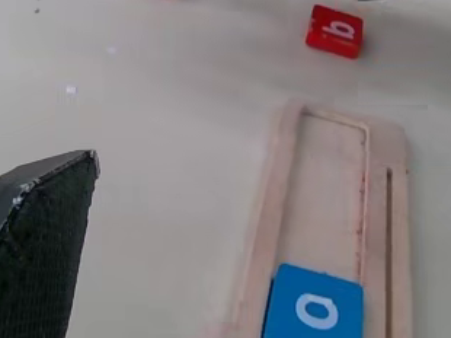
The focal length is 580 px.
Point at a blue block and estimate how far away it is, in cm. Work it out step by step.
Location: (314, 309)
Opposite edges: (268, 304), (361, 323)
Apparent size = √((361 - 268)² + (323 - 304)²) = 95 px
Physical size ≈ 3.1 cm
Depth = focal length × physical size / apparent size = 580 × 3.1 / 95 = 18.9 cm
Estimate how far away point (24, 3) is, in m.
0.29
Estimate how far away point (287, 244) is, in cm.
21.4
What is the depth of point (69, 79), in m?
0.26
